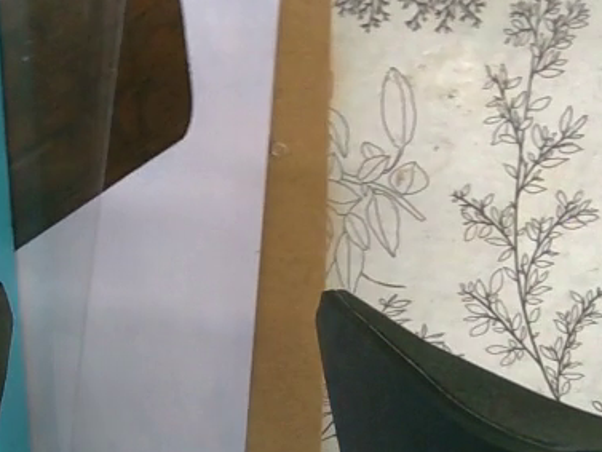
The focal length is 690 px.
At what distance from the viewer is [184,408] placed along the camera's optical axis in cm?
20.8

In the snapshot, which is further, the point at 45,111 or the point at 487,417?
the point at 45,111

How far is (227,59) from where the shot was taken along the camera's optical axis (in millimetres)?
179

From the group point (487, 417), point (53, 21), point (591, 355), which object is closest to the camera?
point (487, 417)

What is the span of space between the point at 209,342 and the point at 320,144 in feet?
0.217

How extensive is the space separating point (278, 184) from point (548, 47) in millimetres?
74

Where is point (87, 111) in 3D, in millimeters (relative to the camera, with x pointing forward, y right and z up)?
(183, -59, 32)

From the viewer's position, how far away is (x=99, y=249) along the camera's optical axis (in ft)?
0.637

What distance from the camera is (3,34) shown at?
0.178m

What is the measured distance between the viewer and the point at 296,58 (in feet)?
0.587

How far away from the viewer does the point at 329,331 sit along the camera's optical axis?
143 mm

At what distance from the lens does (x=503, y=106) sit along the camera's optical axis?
18.5 cm

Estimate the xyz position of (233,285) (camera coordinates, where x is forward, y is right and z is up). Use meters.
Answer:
(0.196, -0.020, -0.017)

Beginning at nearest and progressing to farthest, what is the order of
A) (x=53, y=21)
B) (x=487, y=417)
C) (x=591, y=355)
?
(x=487, y=417)
(x=53, y=21)
(x=591, y=355)

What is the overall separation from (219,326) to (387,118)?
7.5 centimetres

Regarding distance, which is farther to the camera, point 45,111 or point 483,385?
point 45,111

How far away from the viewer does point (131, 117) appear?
0.183 metres

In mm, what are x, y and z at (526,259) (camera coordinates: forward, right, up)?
(196, 58, -9)

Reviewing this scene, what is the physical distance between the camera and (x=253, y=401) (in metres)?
0.207

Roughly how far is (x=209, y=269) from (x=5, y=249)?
0.059m

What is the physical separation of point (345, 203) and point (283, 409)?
65 millimetres

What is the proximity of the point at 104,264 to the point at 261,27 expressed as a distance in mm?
80

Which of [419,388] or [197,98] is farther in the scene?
[197,98]
